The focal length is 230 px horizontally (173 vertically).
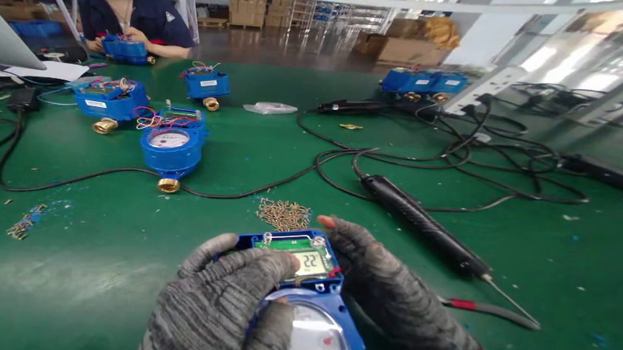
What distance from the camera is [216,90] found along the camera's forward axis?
53.7cm

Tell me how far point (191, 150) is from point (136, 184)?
0.135 meters

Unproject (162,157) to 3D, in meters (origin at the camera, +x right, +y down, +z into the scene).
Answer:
(-0.221, -0.033, 0.299)

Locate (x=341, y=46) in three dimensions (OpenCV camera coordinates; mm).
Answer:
(980, -5813, 7887)

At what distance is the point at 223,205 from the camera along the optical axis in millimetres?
353

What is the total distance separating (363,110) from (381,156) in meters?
0.265

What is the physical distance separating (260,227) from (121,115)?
0.424m

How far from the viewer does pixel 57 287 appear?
0.698 feet

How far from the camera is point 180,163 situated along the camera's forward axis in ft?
1.081

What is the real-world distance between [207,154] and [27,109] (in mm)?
522

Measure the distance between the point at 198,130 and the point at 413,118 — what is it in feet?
2.150

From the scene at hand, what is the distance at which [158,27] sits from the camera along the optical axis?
0.812 m

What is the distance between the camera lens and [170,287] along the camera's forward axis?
0.499 feet

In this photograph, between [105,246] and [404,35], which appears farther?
[404,35]

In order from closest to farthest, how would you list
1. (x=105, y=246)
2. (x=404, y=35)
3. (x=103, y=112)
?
(x=105, y=246) < (x=103, y=112) < (x=404, y=35)

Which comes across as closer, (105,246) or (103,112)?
(105,246)

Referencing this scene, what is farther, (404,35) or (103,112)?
(404,35)

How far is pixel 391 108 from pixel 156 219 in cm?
75.3

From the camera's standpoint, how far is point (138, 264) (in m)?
0.257

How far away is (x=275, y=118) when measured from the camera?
2.009 ft

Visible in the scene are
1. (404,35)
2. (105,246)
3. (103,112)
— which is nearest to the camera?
(105,246)

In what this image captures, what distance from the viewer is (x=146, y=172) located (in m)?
0.358

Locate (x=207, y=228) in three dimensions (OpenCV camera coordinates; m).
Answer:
(-0.150, 0.102, 0.315)
